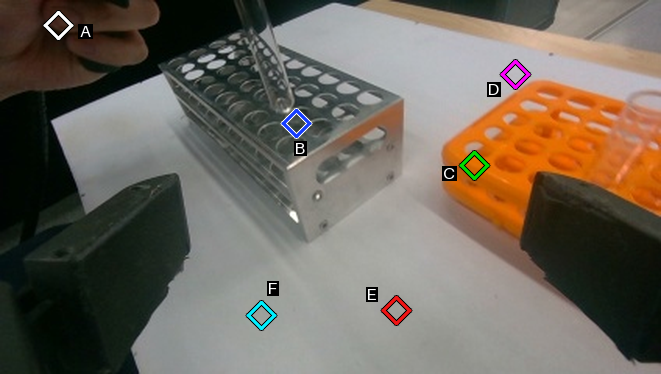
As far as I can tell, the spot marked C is 21.6 cm from the camera.
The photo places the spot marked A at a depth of 19.4 cm.
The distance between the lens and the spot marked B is 23.0 cm.
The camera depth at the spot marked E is 20.5 cm.
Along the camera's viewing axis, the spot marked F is 21.5 cm out.
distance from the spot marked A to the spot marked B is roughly 14.8 cm
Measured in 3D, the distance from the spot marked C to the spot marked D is 22.2 cm.
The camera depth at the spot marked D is 37.2 cm.
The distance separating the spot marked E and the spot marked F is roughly 8.5 cm.
